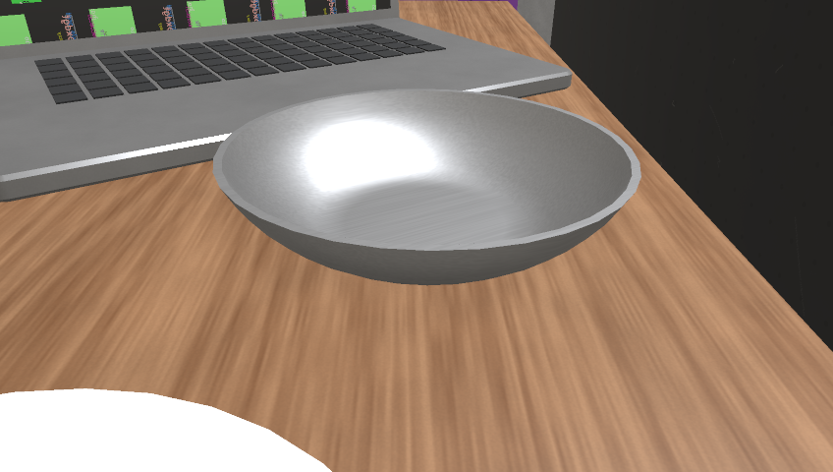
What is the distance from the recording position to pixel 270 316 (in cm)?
19.7

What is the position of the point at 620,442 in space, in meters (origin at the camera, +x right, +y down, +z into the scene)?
(0.050, 0.051, 0.154)

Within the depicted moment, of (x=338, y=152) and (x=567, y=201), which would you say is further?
(x=338, y=152)

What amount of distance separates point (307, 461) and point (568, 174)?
6.72 inches

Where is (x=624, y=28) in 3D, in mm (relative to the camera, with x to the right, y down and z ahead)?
(176, -176, 533)

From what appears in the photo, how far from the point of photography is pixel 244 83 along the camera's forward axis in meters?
0.39

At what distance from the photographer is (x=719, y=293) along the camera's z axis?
0.693 feet

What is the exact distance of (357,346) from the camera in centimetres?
18.5

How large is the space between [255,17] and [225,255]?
346 millimetres

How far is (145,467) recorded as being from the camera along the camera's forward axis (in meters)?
0.12

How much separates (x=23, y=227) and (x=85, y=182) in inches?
1.52

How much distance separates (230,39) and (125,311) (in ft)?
1.12

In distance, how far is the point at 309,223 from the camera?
9.40 inches

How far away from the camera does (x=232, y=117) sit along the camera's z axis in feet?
1.08

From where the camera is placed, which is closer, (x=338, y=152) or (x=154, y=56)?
(x=338, y=152)

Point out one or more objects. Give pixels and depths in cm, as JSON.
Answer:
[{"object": "bowl", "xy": [426, 182], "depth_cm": 27.8}]

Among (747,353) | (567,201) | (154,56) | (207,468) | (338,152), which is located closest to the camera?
(207,468)

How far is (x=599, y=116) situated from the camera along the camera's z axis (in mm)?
374
